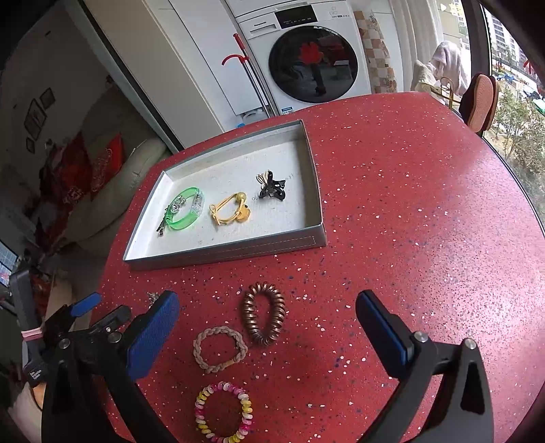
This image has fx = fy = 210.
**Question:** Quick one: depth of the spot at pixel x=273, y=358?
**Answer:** 16 cm

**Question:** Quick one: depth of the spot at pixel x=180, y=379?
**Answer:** 17 cm

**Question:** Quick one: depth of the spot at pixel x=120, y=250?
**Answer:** 36 cm

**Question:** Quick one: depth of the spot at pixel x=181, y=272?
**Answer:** 26 cm

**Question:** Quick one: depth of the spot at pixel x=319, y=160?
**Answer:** 28 cm

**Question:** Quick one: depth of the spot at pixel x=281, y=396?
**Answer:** 14 cm

